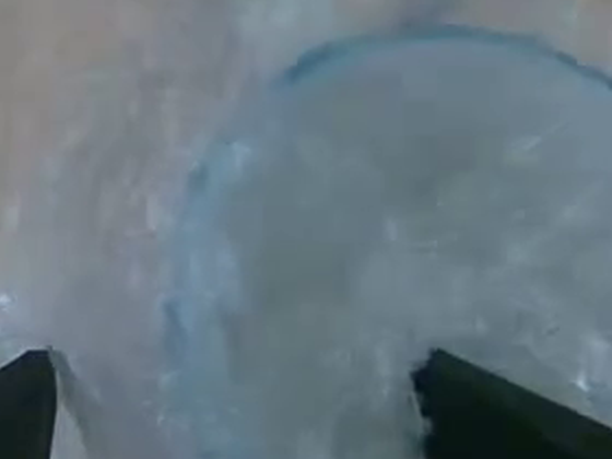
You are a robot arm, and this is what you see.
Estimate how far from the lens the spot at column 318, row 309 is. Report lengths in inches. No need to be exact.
4 in
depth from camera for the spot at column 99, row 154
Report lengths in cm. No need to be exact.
19 cm
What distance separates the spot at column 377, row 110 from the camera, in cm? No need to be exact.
12 cm
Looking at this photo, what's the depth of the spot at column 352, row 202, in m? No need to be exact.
0.12 m
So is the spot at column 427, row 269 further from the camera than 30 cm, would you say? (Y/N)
N
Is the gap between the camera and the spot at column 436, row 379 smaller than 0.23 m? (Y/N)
Y
